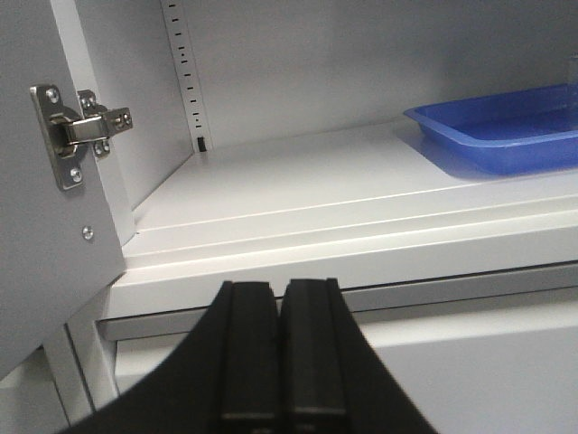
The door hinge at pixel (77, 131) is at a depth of twenty-seven centimetres.
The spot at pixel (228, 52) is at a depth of sixty-seven centimetres.
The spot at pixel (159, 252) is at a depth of thirty-two centimetres.
